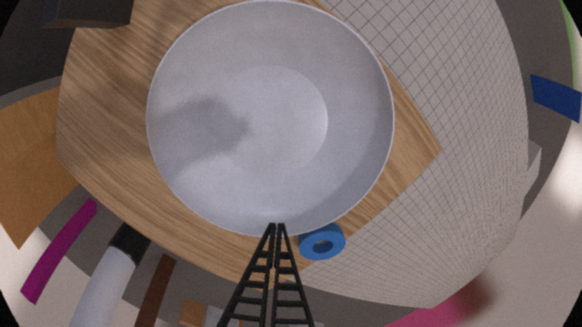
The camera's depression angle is 62°.
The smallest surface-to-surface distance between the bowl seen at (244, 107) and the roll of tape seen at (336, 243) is 56 mm.
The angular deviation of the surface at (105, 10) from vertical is 0°.
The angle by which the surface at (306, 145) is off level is 0°.
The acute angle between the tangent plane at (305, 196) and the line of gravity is 54°.
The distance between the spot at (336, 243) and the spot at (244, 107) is 223 mm.
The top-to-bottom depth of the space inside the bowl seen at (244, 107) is 48 mm.
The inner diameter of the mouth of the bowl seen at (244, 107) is 214 mm.
